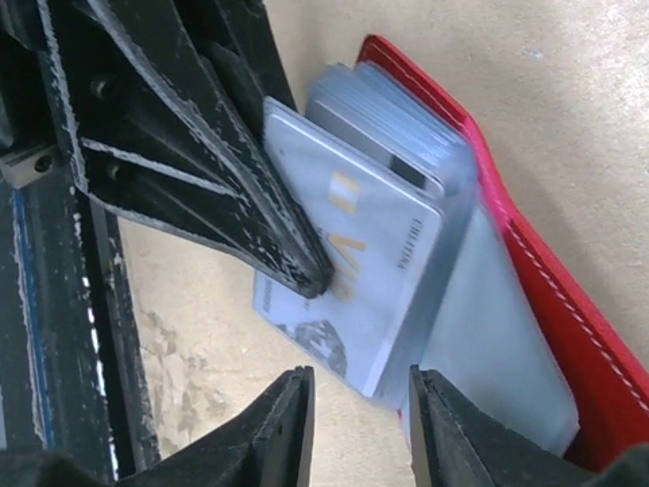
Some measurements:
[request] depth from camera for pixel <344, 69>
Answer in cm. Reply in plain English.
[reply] The range from the camera to pixel <344, 69> is 18.2 cm.
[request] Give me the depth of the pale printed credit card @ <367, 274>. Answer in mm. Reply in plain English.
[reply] The camera sees the pale printed credit card @ <367, 274> at a depth of 163 mm.
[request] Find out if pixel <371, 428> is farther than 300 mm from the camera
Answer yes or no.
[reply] No
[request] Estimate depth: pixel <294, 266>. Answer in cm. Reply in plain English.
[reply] In camera coordinates, pixel <294, 266> has a depth of 16.8 cm.
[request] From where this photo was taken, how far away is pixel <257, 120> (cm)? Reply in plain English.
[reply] The range from the camera to pixel <257, 120> is 16.1 cm.
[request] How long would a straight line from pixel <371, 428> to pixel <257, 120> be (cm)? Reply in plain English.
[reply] The 3D distance between pixel <371, 428> and pixel <257, 120> comes to 12.3 cm.
